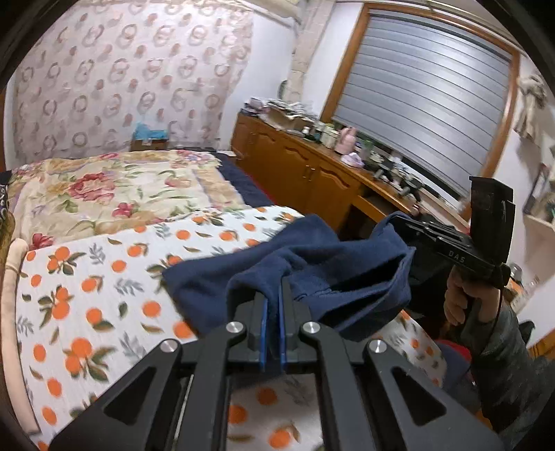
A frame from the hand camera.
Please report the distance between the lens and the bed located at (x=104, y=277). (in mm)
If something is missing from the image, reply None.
189 mm.

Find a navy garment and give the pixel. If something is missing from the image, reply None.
(x=312, y=277)

